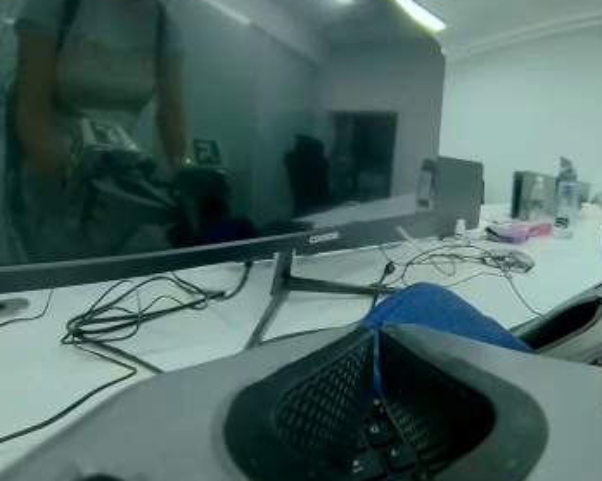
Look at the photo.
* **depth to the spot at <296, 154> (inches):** 10.2
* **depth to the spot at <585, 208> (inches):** 40.9
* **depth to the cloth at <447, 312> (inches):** 6.2
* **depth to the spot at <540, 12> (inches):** 60.0
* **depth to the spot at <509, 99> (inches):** 88.2
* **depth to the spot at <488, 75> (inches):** 94.6
